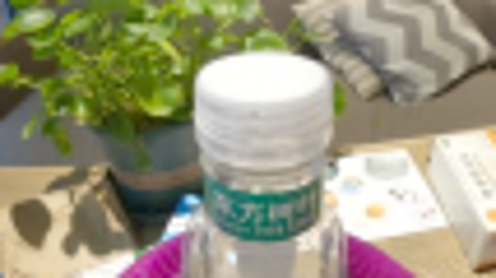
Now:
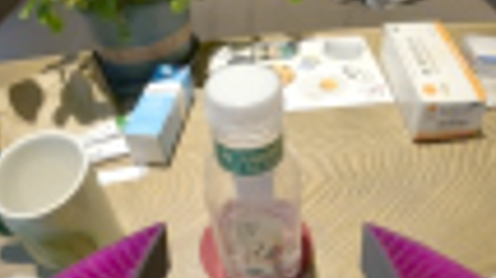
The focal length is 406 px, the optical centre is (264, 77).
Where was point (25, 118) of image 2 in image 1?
[30, 243]
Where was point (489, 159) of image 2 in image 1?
out of view
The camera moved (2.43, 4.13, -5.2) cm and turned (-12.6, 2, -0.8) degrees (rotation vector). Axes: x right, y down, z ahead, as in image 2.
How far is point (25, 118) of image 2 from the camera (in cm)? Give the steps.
Same point in image 1: (30, 243)
Lens distortion: too large to triangulate
Depth by eye ~ 40.7 cm
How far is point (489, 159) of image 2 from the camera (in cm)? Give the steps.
Same point in image 1: out of view, so can't triangulate
Depth by eye ~ 35.2 cm
